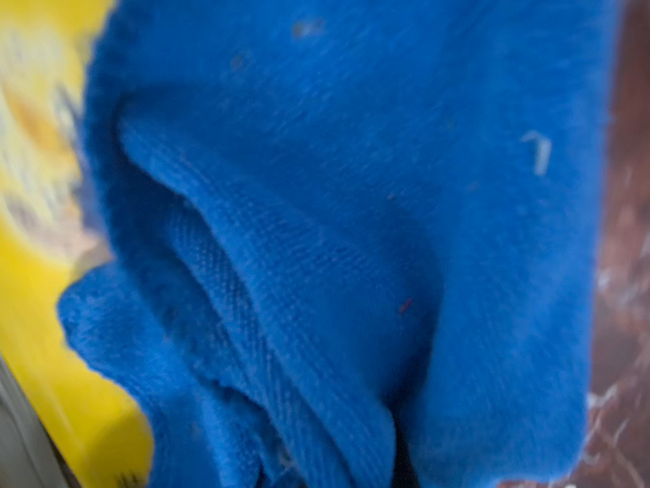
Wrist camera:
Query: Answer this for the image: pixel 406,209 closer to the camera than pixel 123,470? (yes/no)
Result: Yes.
